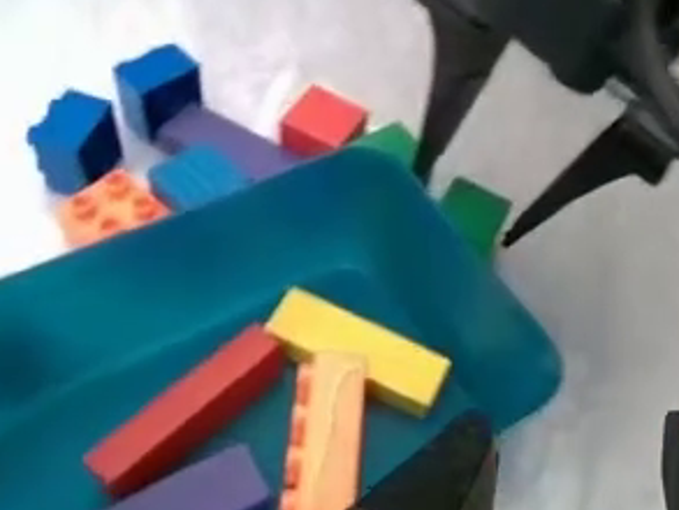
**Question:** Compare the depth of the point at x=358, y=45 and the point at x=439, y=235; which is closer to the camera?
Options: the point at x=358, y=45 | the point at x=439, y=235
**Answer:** the point at x=439, y=235

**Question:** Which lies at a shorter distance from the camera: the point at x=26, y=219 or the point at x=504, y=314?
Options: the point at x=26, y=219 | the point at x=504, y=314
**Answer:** the point at x=504, y=314

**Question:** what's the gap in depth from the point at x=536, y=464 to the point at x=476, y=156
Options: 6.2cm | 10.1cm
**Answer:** 10.1cm

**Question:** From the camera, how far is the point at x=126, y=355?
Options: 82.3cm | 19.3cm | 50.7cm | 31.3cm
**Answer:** 31.3cm

